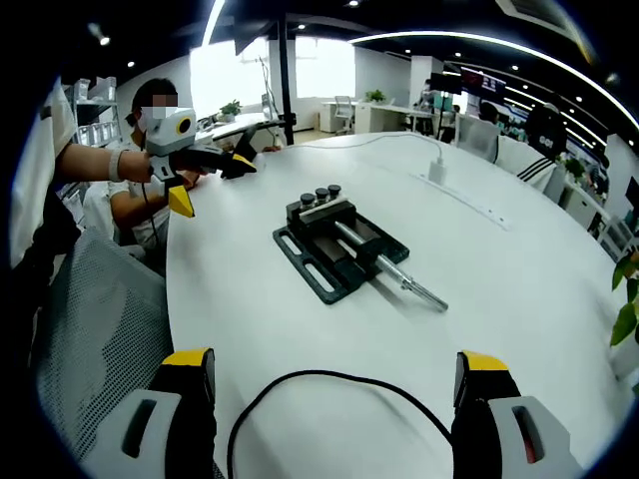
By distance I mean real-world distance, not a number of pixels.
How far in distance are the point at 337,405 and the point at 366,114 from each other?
390.8cm

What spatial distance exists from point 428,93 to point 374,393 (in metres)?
4.549

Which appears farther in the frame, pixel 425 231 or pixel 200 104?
pixel 200 104

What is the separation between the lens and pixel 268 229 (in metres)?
0.329

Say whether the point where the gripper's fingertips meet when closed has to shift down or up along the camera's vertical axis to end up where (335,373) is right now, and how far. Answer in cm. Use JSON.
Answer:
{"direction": "down", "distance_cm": 4.7}

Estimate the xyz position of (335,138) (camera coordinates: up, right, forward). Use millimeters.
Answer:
(473, 30, 792)

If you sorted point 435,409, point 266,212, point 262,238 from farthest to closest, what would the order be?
1. point 266,212
2. point 262,238
3. point 435,409

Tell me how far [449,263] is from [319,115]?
487.5 centimetres

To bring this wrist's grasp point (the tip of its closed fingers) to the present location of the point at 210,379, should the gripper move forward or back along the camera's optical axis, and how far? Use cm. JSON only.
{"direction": "back", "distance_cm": 6.2}

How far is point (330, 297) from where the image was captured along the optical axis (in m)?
0.224

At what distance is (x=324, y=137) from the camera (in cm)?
372.2

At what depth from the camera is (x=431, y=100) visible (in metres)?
2.889

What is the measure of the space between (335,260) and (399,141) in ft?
2.598

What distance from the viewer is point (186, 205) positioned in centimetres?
19.6

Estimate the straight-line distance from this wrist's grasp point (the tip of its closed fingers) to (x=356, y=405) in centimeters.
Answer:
7.4

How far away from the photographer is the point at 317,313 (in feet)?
0.710

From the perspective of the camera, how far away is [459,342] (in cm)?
17.8

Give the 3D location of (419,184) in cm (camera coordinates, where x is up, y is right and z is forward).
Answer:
(16.0, 21.5, 45.1)

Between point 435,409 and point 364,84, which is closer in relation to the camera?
point 435,409

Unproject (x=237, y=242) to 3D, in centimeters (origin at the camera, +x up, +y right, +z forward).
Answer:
(1.4, -14.1, 30.5)

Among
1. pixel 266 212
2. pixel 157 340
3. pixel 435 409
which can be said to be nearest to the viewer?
pixel 435 409

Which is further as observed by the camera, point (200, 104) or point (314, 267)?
point (200, 104)

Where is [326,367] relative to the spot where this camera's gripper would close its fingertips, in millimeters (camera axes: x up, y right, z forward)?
(-44, -6, 47)

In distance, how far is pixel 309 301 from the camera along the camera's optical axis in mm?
228

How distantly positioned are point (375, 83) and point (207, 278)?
5601 millimetres

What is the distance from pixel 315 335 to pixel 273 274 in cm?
9.8

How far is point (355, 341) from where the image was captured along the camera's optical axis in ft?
0.629
